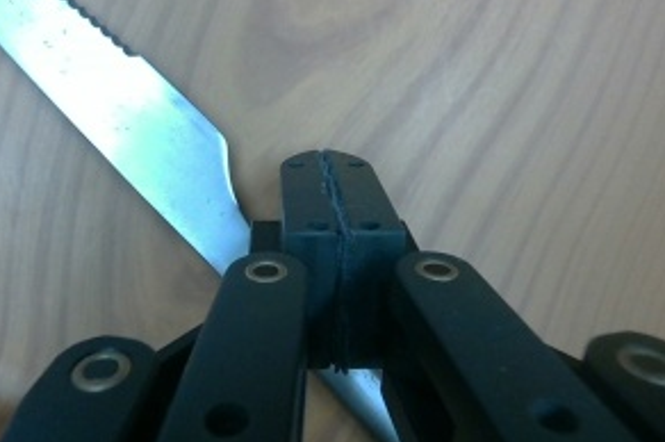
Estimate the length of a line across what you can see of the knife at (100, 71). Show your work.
Real size ≈ 2.0 cm
Opposite edges: (61, 111), (126, 46)
Apparent size = sqrt((126 - 61)^2 + (111 - 46)^2) = 92 px
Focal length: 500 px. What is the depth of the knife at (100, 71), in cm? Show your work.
Depth = focal length * real size / apparent size = 500 * 2.0 / 92 = 10.9 cm
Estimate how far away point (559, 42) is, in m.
0.117
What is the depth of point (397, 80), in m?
0.114
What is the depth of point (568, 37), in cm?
11.7
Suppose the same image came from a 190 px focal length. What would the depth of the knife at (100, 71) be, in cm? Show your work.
Depth = focal length * real size / apparent size = 190 * 2.0 / 92 = 4.1 cm
